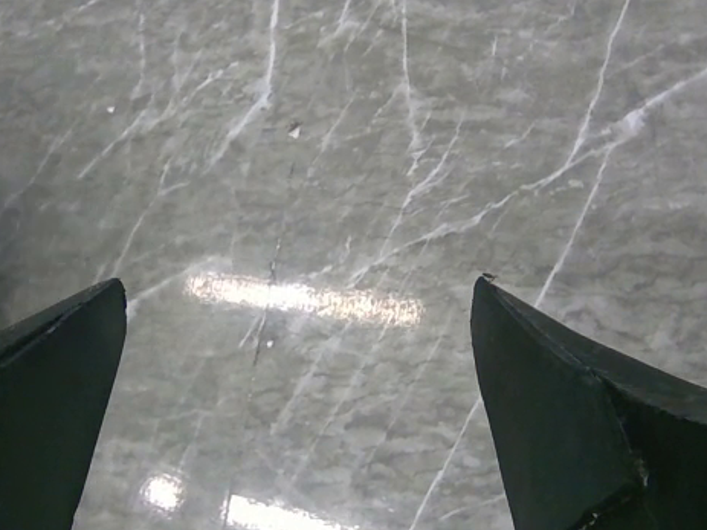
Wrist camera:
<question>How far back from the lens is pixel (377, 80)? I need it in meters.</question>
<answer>approximately 0.444 m</answer>
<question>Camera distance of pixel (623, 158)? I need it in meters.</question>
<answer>approximately 0.390 m</answer>
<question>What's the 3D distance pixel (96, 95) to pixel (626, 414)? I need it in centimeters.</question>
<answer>approximately 53.1 cm</answer>
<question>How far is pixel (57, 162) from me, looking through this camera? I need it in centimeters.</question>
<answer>approximately 50.4 cm</answer>
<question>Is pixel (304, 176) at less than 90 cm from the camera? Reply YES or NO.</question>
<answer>YES</answer>
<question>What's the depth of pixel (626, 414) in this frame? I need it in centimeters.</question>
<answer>approximately 7.9 cm</answer>
